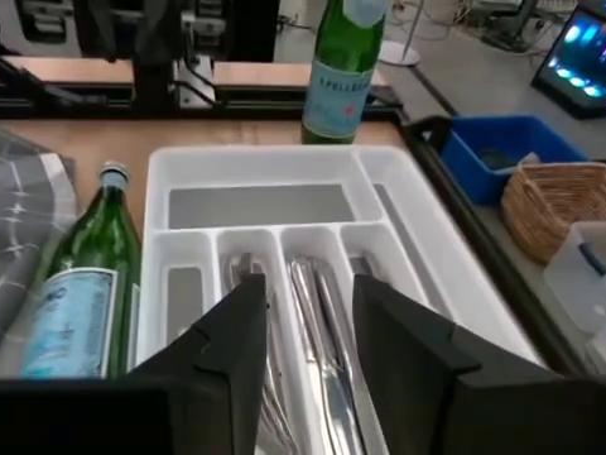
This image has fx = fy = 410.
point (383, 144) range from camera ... 60.9cm.
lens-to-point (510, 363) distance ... 6.5cm.
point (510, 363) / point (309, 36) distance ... 341.6cm.
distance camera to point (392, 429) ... 8.2cm.
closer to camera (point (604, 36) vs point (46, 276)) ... Point (46, 276).
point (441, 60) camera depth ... 326.9cm.
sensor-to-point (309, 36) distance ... 314.0cm.
